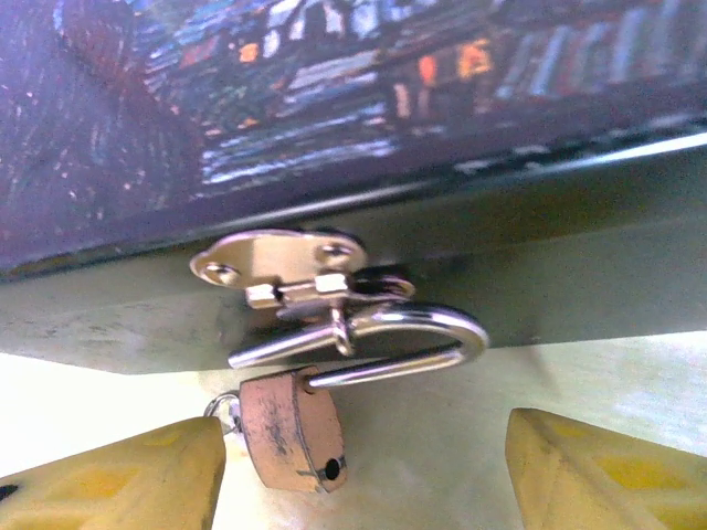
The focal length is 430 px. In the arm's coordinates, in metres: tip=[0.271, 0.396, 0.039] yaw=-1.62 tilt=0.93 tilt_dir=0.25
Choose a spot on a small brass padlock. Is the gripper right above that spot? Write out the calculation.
Small brass padlock: at (291, 425)
Spot straight below the gripper: (402, 439)
Gap right in the image ≈ -0.016 m
Gap up in the image ≈ 0.002 m
Image right, in the arm's axes = (cos(yaw), sin(yaw)) = (cos(-1.62), sin(-1.62)) = (-0.049, -0.999)
Image up, in the arm's axes = (-sin(yaw), cos(yaw)) = (0.999, -0.049)
Move = gap right × image right + gap up × image up = -0.016 × (-0.049, -0.999) + 0.002 × (0.999, -0.049) = (0.003, 0.016) m
Goal = tip + move = (0.271, 0.396) + (0.003, 0.016) = (0.274, 0.412) m
Length of the move = √(0.003² + 0.016²) = 0.016 m
Lined up (within 0.02 m)? 0.016 < 0.02, so yes
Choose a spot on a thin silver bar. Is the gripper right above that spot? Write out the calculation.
Thin silver bar: at (450, 322)
Spot straight below the gripper: (402, 439)
Gap right in the image ≈ 0.025 m
Gap up in the image ≈ 0.016 m
Image right, in the arm's axes = (cos(yaw), sin(yaw)) = (cos(-1.62), sin(-1.62)) = (-0.049, -0.999)
Image up, in the arm's axes = (-sin(yaw), cos(yaw)) = (0.999, -0.049)
Move = gap right × image right + gap up × image up = 0.025 × (-0.049, -0.999) + 0.016 × (0.999, -0.049) = (0.015, -0.026) m
Goal = tip + move = (0.271, 0.396) + (0.015, -0.026) = (0.286, 0.370) m
Length of the move = √(0.015² + (-0.026)²) = 0.030 m
Lined up (within 0.02 m)? 0.030 ≥ 0.02, so no
